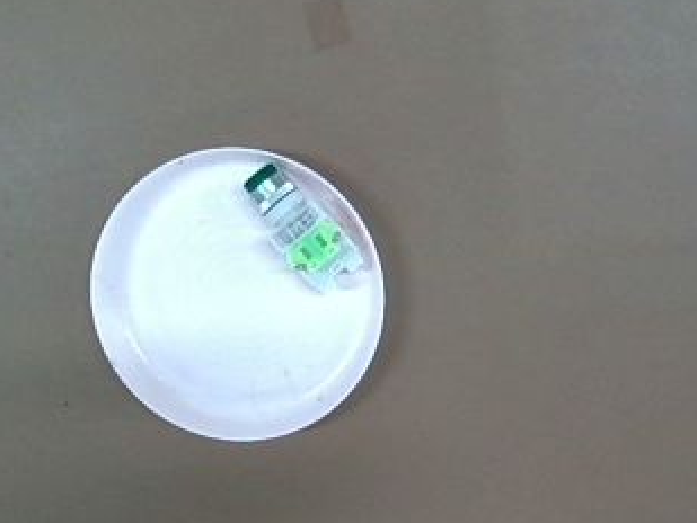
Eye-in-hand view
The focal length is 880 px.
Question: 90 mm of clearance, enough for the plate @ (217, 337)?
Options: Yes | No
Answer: No

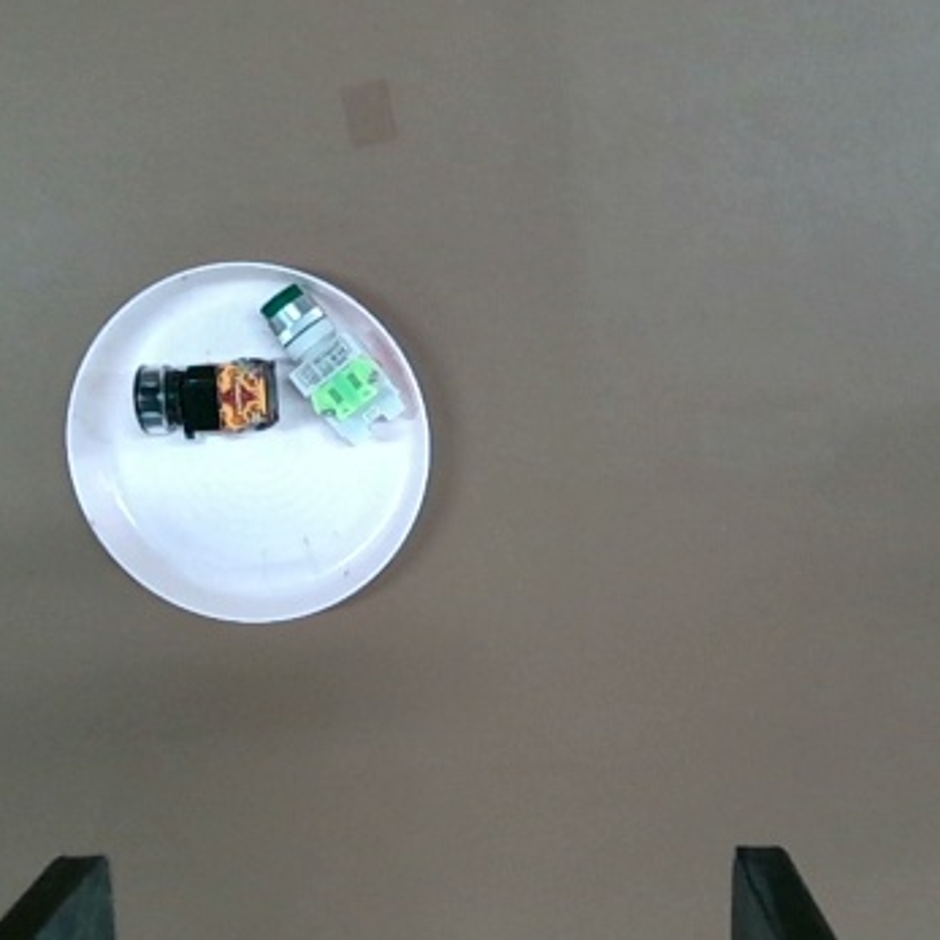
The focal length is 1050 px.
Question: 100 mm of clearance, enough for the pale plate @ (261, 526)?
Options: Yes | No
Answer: No

